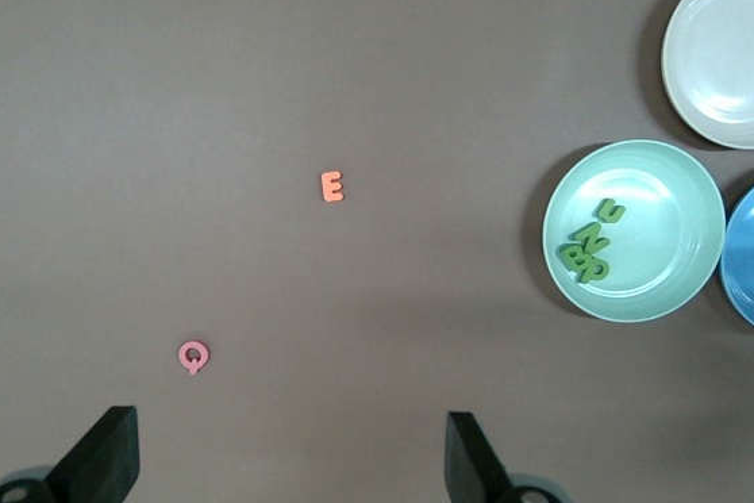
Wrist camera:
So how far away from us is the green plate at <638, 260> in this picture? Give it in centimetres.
58.5 cm

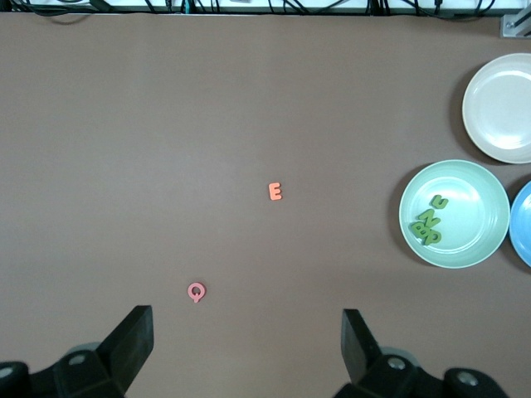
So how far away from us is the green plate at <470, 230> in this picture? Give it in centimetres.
60.0 cm

